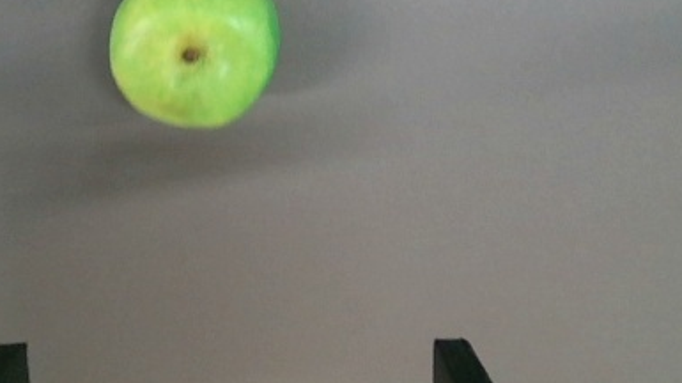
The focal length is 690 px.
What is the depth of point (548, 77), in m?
0.37
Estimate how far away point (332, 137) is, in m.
0.38
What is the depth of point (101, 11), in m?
0.35
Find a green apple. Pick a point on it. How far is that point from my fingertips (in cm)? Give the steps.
Where the fingertips would meet: at (231, 353), depth ≈ 16.4 cm
Green apple: at (195, 29), depth ≈ 29.5 cm
Ahead = object depth - fingertip depth = 29.5 - 16.4 = 13.1 cm
Right of the fingertips ≈ -2.4 cm
Down from the fingertips ≈ -9.2 cm
Distance = √(ahead² + right² + down²) = √(13.1² + (-2.4)² + (-9.2)²) = 16.2 cm
